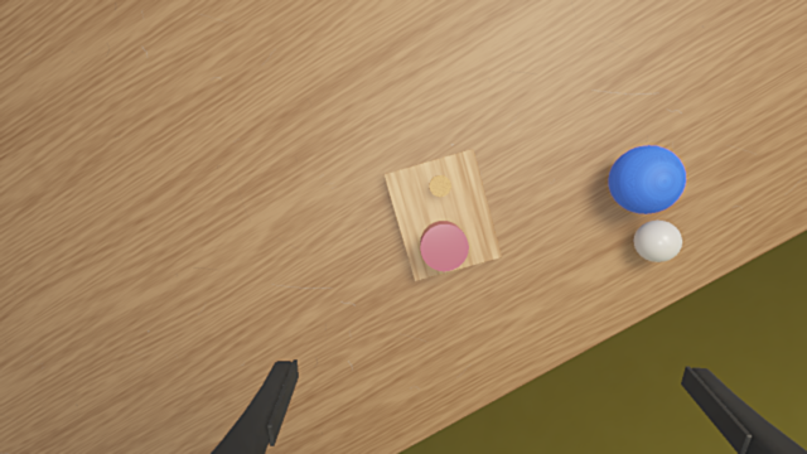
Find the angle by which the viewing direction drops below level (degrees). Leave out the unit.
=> 82
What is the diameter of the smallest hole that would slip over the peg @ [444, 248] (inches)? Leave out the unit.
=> 2
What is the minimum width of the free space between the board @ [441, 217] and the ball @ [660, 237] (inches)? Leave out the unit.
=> 5
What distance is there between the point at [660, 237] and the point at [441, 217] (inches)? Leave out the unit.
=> 8
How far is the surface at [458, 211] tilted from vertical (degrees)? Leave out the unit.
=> 90
